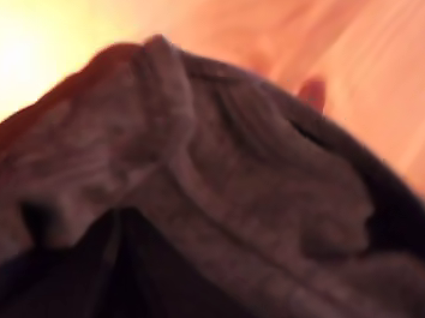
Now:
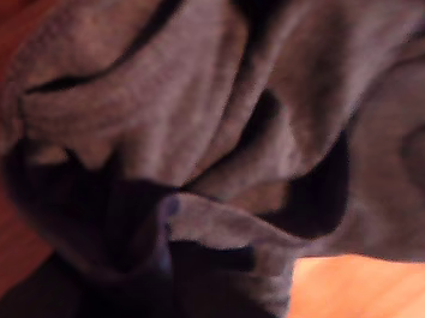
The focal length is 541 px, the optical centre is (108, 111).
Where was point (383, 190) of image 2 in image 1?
out of view
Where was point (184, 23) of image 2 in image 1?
out of view
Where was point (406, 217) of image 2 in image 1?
out of view
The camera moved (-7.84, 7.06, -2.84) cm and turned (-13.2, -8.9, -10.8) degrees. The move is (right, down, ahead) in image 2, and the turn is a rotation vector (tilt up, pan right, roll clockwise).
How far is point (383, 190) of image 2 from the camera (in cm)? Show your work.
Same point in image 1: out of view, so can't triangulate
Depth by eye ≈ 18.4 cm
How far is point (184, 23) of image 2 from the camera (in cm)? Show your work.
Same point in image 1: out of view, so can't triangulate
Depth by eye ≈ 14.2 cm
